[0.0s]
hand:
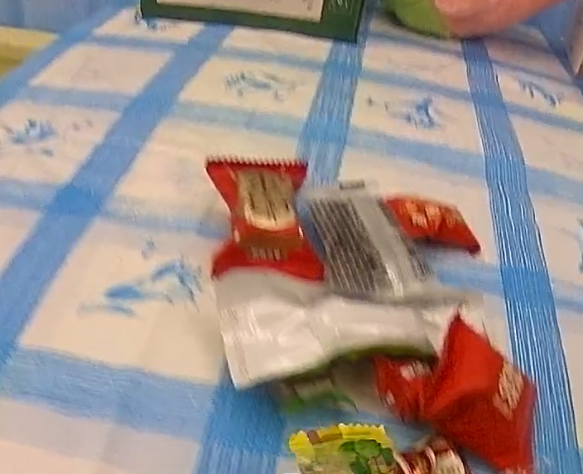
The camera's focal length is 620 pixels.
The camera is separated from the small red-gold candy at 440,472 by 0.198 metres.
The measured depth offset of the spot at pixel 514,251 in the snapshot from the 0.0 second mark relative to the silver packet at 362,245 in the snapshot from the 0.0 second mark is 0.044 metres.
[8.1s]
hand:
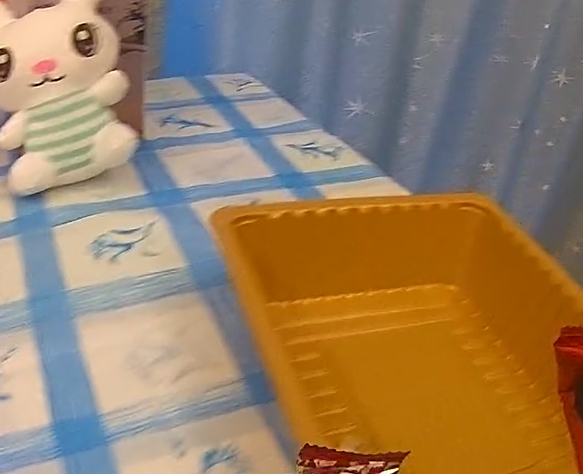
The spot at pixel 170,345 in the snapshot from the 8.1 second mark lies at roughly 0.383 metres from the camera.
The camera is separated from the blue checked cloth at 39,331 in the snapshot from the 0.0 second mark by 0.248 metres.
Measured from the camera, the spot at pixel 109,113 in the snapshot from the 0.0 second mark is 0.396 metres away.
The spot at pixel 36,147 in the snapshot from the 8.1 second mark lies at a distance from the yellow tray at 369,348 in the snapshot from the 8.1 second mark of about 0.326 metres.
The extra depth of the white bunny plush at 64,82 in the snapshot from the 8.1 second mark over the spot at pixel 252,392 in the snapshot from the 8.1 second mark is 0.129 metres.
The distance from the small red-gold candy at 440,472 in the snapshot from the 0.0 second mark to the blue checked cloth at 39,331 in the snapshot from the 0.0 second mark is 0.173 metres.
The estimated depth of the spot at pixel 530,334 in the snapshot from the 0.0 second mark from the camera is 0.277 metres.
